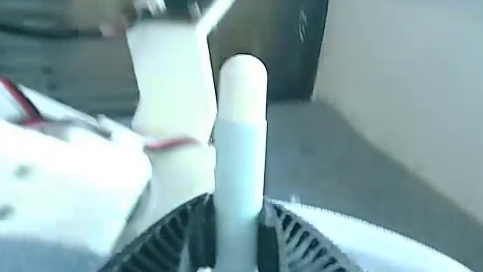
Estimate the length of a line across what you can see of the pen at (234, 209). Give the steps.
Real span: about 1.2 cm
Opposite edges: (215, 209), (260, 210)
Apparent span = sqrt((260 - 215)^2 + (210 - 209)^2) = 45 px
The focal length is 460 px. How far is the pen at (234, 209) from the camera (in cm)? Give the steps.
Distance = focal length * real span / apparent span = 460 * 1.2 / 45 = 12.3 cm
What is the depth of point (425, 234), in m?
0.53
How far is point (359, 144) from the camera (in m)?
0.69
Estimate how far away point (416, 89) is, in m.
0.62
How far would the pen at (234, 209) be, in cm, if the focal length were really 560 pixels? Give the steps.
Distance = focal length * real span / apparent span = 560 * 1.2 / 45 = 14.9 cm
